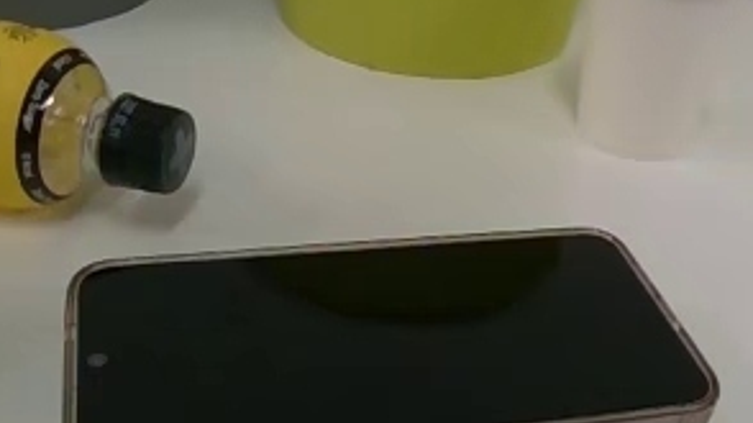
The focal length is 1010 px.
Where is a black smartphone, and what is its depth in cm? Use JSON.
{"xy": [382, 355], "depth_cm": 25.8}
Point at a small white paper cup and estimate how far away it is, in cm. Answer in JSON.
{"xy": [667, 39], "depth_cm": 40.0}
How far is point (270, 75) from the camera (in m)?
0.47
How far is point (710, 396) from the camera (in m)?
0.26
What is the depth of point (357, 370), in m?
0.25
